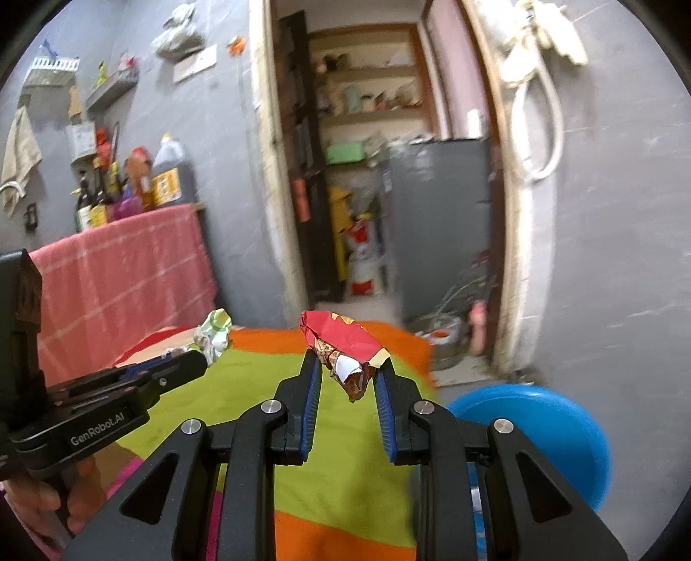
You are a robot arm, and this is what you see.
**Question:** Would pixel (131, 238) be more than 0.28 metres from the camera in this shot? (Y/N)
**Answer:** Y

**Question:** whats closer to the camera pixel (190, 254) or the blue round bin located at (535, 428)
**Answer:** the blue round bin located at (535, 428)

**Question:** Tell me which of the paper wad located at (213, 330) and the crushed red snack wrapper located at (340, 346) is more distant from the lens.
**Answer:** the paper wad

**Question:** Give the depth of the bedspread located at (343, 460) relative to the camera.
**Answer:** approximately 0.170 metres

**Question:** Estimate the camera's range to the pink cloth located at (120, 271).
**Answer:** approximately 0.389 metres

**Question:** In this image, which is closer: pixel (280, 409) or pixel (509, 359)?
**Answer:** pixel (280, 409)

**Question:** If you measured straight from the bedspread located at (343, 460) to the pink cloth located at (120, 271) with a ruler, what would you get?
**Answer:** approximately 0.519 metres

**Question:** What depth would a depth sensor at the camera report for pixel (477, 307)?
**Answer:** approximately 0.954 metres

